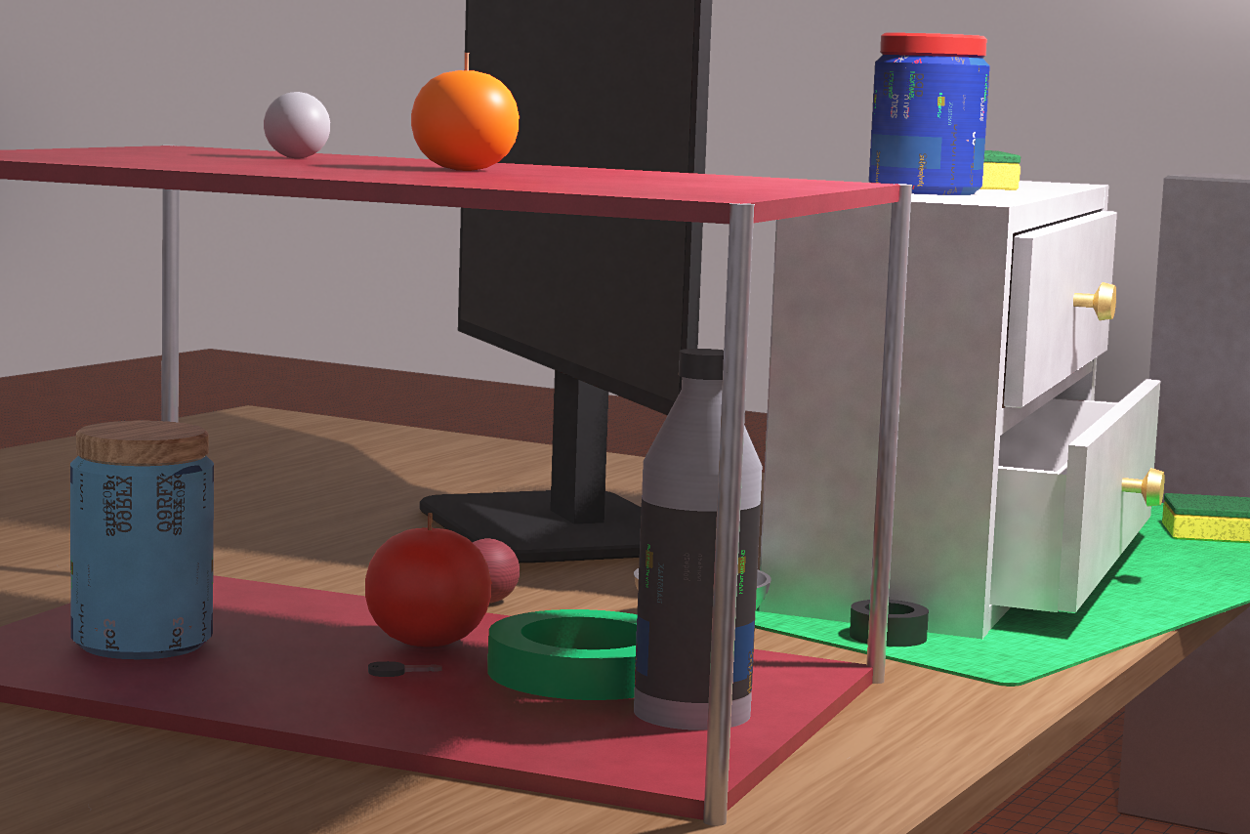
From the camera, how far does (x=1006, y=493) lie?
1.439 m

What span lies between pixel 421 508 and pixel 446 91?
0.611 meters

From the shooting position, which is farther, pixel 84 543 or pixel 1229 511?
pixel 1229 511

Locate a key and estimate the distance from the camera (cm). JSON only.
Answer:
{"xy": [397, 668], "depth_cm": 126.8}

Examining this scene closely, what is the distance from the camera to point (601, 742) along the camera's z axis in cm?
115.3

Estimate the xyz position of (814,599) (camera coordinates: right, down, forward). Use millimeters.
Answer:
(126, 121, 1467)

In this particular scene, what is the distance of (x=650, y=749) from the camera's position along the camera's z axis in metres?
1.144

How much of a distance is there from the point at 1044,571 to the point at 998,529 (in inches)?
1.58

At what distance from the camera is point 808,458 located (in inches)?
57.31

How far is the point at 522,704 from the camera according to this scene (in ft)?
3.993

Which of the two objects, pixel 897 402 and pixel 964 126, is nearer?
pixel 897 402

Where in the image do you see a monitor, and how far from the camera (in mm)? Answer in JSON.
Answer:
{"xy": [583, 268], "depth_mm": 1648}

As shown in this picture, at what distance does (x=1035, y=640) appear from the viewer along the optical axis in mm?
1432

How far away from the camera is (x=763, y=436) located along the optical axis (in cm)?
634.7

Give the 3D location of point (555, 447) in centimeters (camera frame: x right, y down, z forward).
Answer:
(-5.5, 2.4, 174.5)

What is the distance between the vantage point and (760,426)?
652.5 centimetres

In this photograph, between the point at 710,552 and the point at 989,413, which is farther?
the point at 989,413

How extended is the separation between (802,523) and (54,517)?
24.19 inches

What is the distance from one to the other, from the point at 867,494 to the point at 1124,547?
28.6 cm
